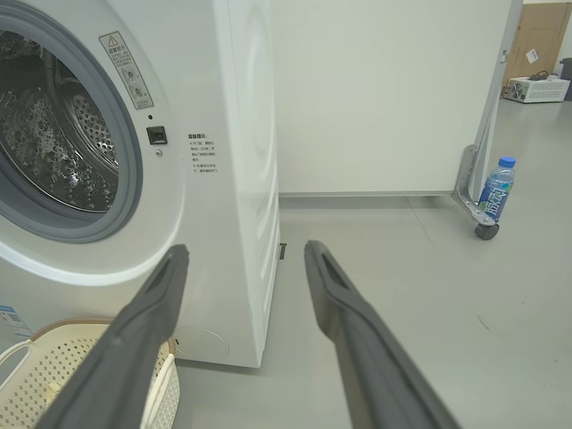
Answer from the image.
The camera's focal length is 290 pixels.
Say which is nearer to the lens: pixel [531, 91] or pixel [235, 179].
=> Pixel [235, 179]
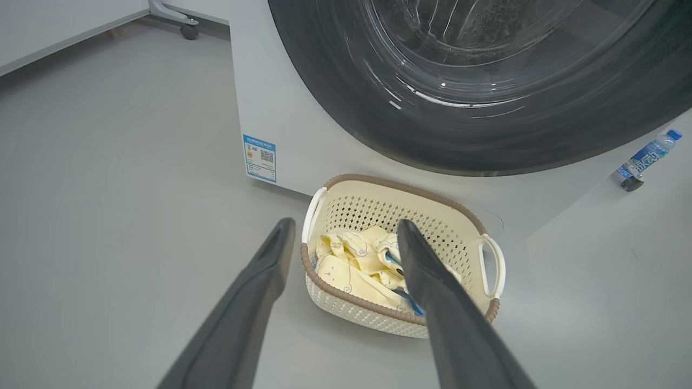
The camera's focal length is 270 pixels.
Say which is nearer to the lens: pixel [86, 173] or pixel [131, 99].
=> Pixel [86, 173]
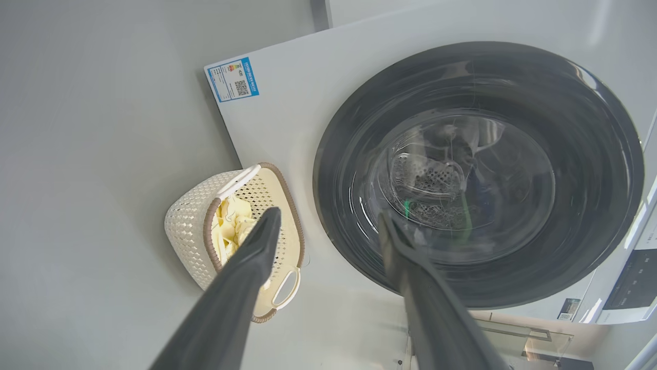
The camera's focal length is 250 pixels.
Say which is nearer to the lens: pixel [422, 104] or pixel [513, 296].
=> Pixel [422, 104]
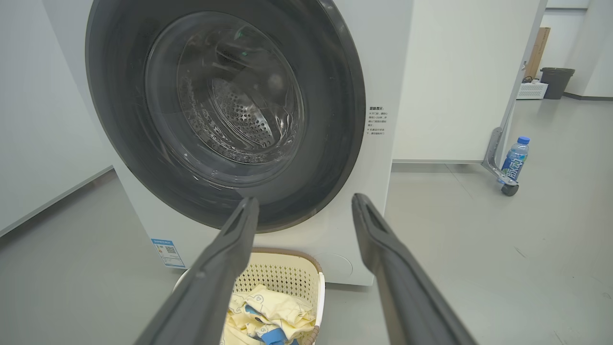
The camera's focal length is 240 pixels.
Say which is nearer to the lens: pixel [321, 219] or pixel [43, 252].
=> Pixel [321, 219]
